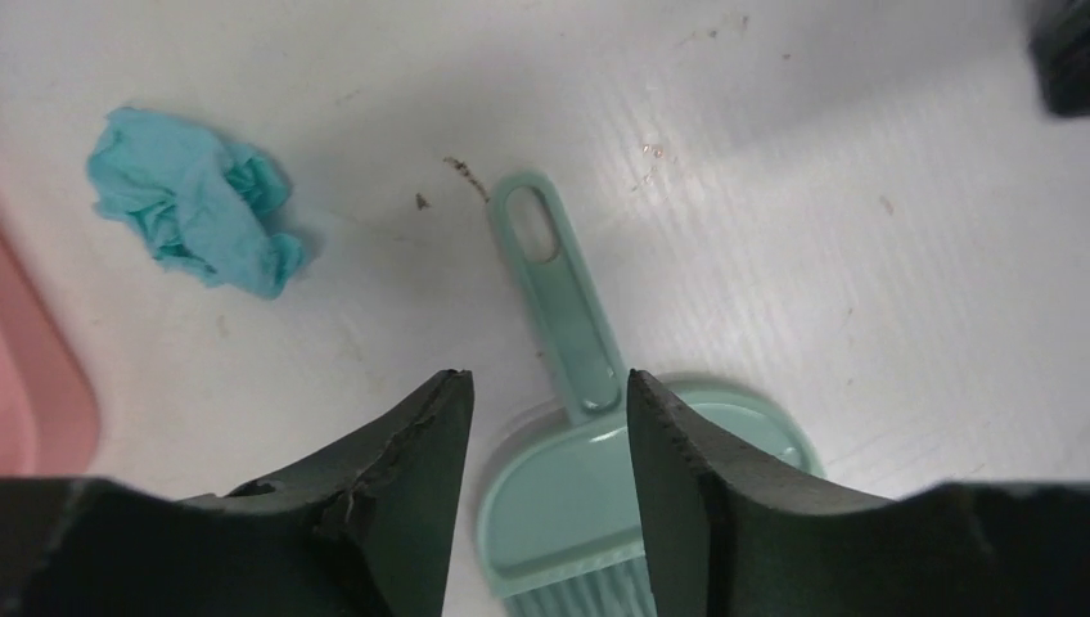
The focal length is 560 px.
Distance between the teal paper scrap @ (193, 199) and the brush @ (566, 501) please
146 millimeters
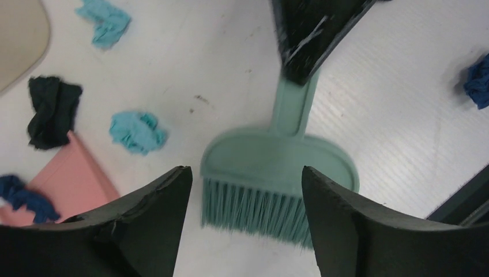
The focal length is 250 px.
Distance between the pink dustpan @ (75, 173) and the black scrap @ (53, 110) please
76 millimeters
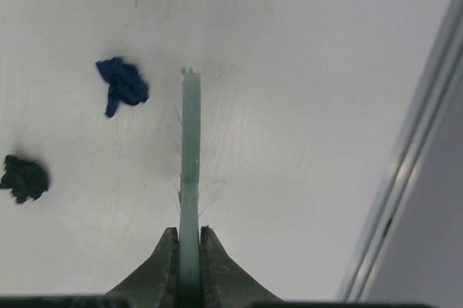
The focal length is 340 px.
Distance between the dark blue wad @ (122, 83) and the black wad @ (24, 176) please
135 millimeters
